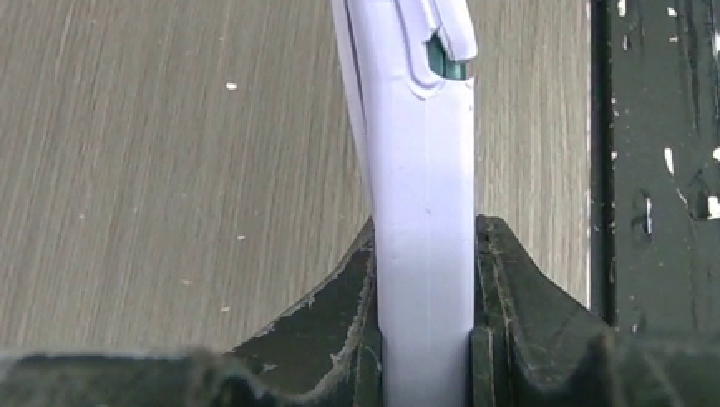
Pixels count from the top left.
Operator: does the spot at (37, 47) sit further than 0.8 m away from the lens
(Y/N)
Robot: N
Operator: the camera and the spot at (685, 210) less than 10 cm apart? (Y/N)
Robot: N
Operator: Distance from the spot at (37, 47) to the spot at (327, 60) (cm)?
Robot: about 15.2 cm
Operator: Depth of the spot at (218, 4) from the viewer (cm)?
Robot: about 39.6 cm
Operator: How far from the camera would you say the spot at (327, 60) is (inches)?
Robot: about 15.1 in
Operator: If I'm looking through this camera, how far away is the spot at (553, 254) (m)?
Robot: about 0.352 m
